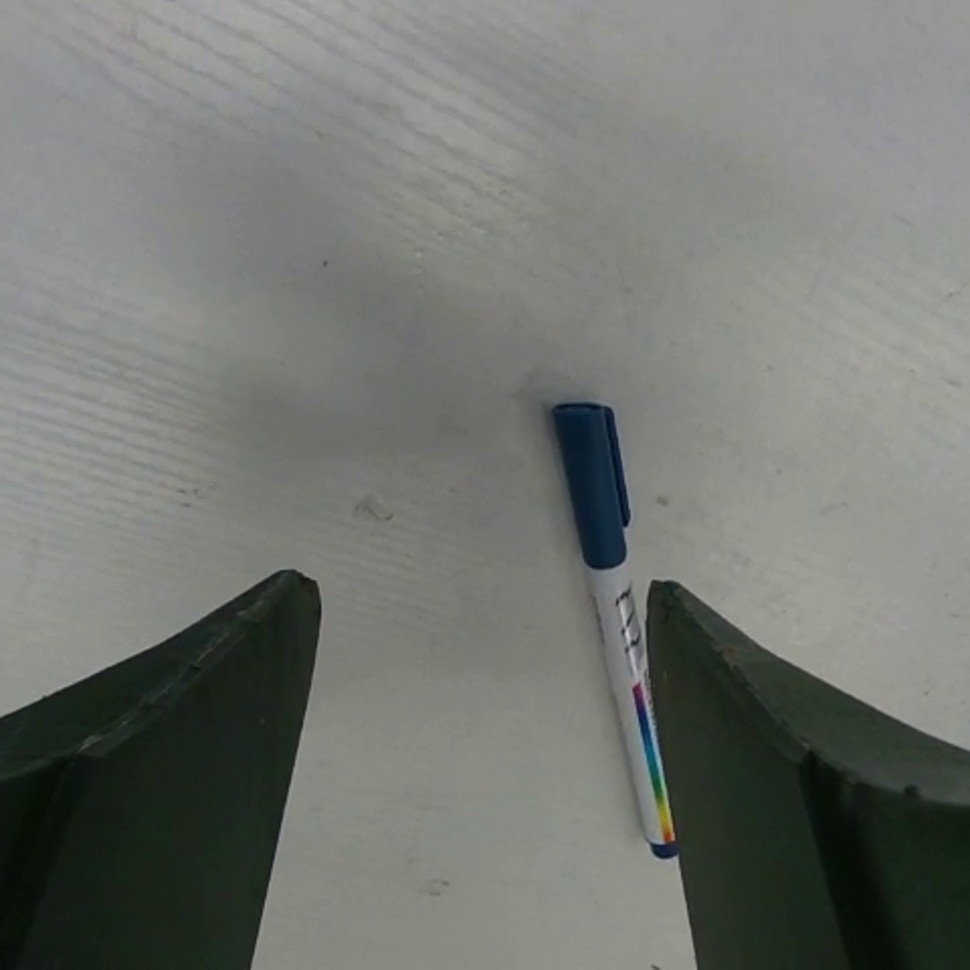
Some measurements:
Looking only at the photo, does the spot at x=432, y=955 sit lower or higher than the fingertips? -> Lower.
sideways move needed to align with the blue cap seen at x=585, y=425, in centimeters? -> 2.3 centimeters to the right.
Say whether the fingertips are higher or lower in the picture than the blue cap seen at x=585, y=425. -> Lower.
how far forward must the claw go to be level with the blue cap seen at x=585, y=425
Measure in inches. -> 2.4 inches.
